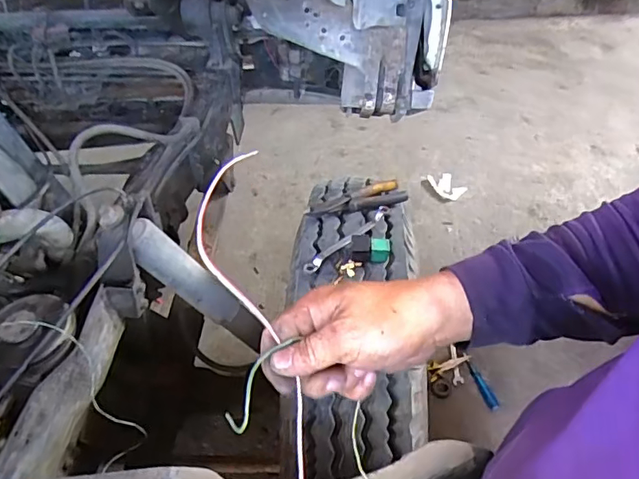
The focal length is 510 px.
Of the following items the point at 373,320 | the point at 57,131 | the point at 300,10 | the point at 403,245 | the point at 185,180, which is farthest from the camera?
the point at 57,131

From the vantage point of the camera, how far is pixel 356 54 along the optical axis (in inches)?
35.09

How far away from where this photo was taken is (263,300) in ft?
4.87

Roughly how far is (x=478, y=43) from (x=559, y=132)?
0.54 m

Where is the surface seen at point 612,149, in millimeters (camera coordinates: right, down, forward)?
(1009, -312, 1693)

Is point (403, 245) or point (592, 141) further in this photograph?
point (592, 141)

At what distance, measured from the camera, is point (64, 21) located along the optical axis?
1179 millimetres

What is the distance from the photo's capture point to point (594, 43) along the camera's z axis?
83.04 inches

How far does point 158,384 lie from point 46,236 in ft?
1.11

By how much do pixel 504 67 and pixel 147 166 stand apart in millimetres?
1570

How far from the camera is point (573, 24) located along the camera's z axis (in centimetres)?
219.5

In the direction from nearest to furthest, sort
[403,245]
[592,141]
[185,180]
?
[403,245], [185,180], [592,141]

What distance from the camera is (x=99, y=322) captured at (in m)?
0.73

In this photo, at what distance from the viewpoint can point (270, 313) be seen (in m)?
1.50

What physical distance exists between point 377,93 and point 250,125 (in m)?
0.87

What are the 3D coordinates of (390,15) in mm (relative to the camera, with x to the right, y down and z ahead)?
(118, -370, 829)

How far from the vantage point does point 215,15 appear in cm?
114.0

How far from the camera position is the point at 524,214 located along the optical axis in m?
1.56

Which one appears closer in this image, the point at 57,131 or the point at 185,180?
the point at 185,180

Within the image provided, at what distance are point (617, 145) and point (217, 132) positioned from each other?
136.7cm

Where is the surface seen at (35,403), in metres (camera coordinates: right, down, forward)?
(-0.346, 0.201, 0.639)

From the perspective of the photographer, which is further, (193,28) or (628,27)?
(628,27)

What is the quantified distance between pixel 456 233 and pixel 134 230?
41.87 inches
